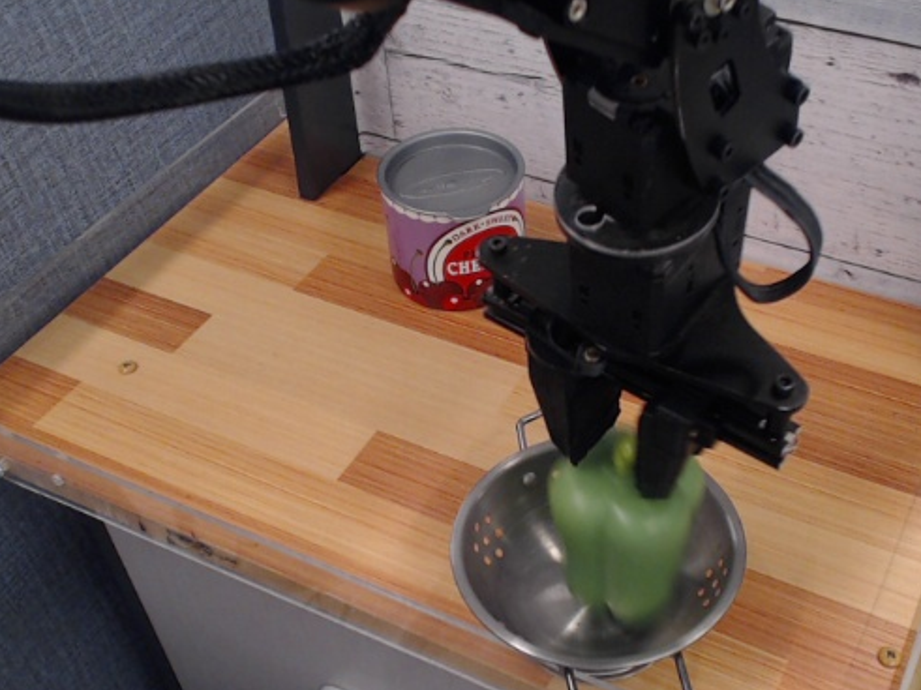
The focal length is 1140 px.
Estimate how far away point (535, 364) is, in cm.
33.0
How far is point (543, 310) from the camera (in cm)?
32.6
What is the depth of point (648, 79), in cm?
24.4
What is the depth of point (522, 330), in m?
0.340
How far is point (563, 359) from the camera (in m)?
0.323
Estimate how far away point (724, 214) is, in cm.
29.1
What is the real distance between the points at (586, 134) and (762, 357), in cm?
8.0
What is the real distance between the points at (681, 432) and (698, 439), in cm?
1.1
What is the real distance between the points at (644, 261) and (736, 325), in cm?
5.0
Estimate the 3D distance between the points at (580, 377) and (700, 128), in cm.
11.6
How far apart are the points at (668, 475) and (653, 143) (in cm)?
11.6
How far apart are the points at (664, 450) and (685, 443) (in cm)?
0.9
